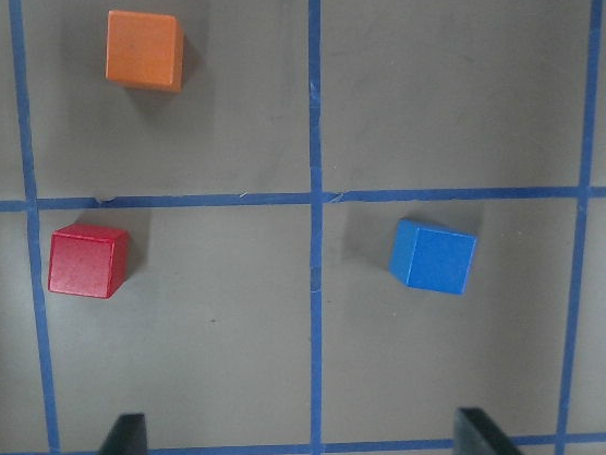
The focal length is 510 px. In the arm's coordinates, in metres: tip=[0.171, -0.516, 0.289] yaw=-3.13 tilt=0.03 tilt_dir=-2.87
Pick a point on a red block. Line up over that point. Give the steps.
Red block: at (88, 254)
Going straight down, the gripper lands at: (264, 270)
Gap right in the picture ≈ -0.139 m
Gap up in the picture ≈ 0.025 m
Picture right, in the arm's axes = (cos(yaw), sin(yaw)) = (cos(-3.13), sin(-3.13)) = (-1.000, -0.012)
Picture up, in the arm's axes = (-sin(yaw), cos(yaw)) = (0.012, -1.000)
Move = gap right × picture right + gap up × picture up = -0.139 × (-1.000, -0.012) + 0.025 × (0.012, -1.000) = (0.139, -0.023) m
Target = tip + move = (0.171, -0.516) + (0.139, -0.023) = (0.310, -0.539) m
Length of the move = √(0.139² + (-0.023)²) = 0.141 m
Lined up to begin with (within 0.02 m)? 0.141 ≥ 0.02, so no
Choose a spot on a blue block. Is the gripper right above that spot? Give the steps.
Blue block: at (433, 255)
Going straight down, the gripper lands at: (264, 270)
Gap right in the picture ≈ 0.132 m
Gap up in the picture ≈ 0.016 m
Picture right, in the arm's axes = (cos(yaw), sin(yaw)) = (cos(-3.13), sin(-3.13)) = (-1.000, -0.012)
Picture up, in the arm's axes = (-sin(yaw), cos(yaw)) = (0.012, -1.000)
Move = gap right × picture right + gap up × picture up = 0.132 × (-1.000, -0.012) + 0.016 × (0.012, -1.000) = (-0.132, -0.018) m
Target = tip + move = (0.171, -0.516) + (-0.132, -0.018) = (0.039, -0.534) m
Length of the move = √((-0.132)² + (-0.018)²) = 0.133 m
Lined up (within 0.02 m)? 0.133 ≥ 0.02, so no
